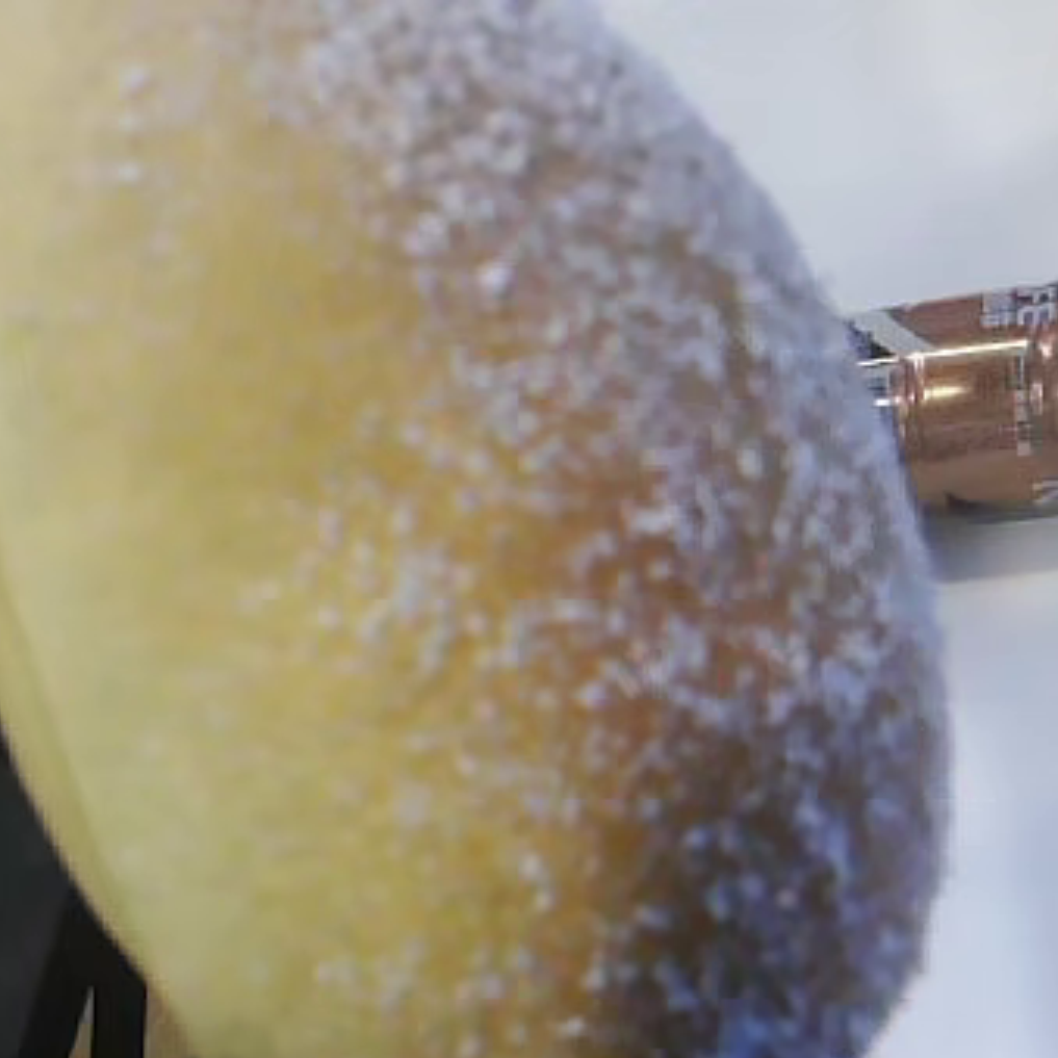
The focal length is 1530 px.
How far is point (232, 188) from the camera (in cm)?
7.6
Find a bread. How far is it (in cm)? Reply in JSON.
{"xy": [410, 475], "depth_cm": 7.5}
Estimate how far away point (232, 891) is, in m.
0.079
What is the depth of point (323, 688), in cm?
7.6
